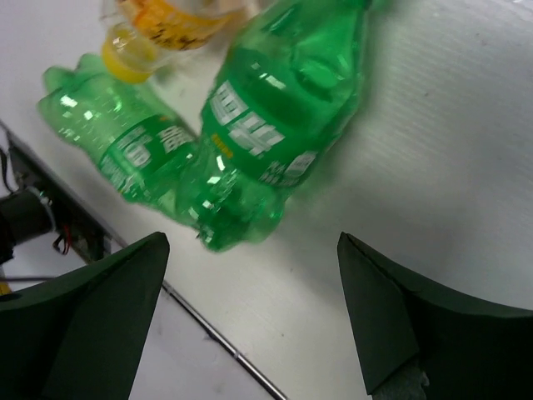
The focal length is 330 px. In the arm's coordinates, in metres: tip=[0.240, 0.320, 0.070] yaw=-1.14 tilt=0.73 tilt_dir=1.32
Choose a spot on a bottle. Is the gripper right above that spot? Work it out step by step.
Bottle: pixel (281, 102)
Where the gripper would land: (315, 196)
Gap right in the picture ≈ 0.009 m (measured parallel to the ground, though from here the point appears left of the landing spot)
Gap up in the picture ≈ 0.061 m
Picture right, in the arm's axes = (cos(yaw), sin(yaw)) = (cos(-1.14), sin(-1.14)) = (0.418, -0.909)
Picture up, in the arm's axes = (-sin(yaw), cos(yaw)) = (0.909, 0.418)
Move = gap right × picture right + gap up × picture up = 0.009 × (0.418, -0.909) + 0.061 × (0.909, 0.418) = (0.059, 0.017) m
New position = tip + move = (0.240, 0.320) + (0.059, 0.017) = (0.299, 0.337) m
Length of the move = √(0.059² + 0.017²) = 0.061 m
Lined up (within 0.02 m)? 0.061 ≥ 0.02, so no
